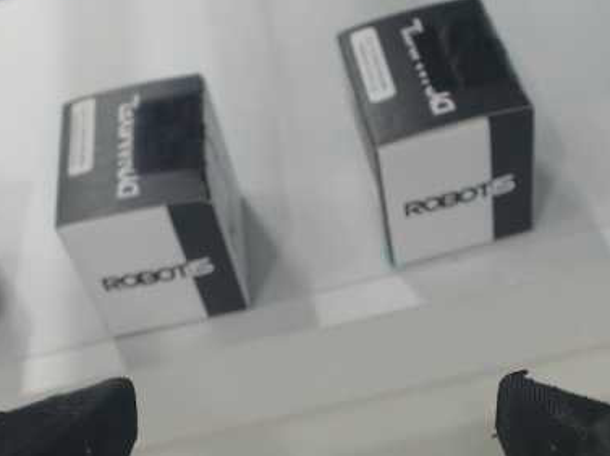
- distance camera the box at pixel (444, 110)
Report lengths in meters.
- About 0.312 m
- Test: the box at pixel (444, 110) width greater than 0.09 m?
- No
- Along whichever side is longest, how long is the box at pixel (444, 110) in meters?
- About 0.078 m
